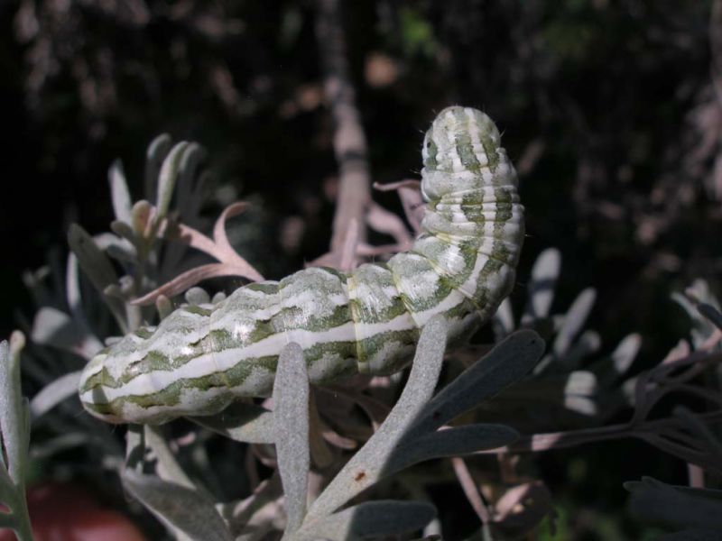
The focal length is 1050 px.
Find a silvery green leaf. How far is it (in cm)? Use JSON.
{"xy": [392, 426], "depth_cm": 6.2}
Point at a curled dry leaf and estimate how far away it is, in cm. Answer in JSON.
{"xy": [208, 248], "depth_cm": 7.8}
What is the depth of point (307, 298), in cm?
7.0
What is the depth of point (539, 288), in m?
0.082
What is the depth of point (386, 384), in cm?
7.8
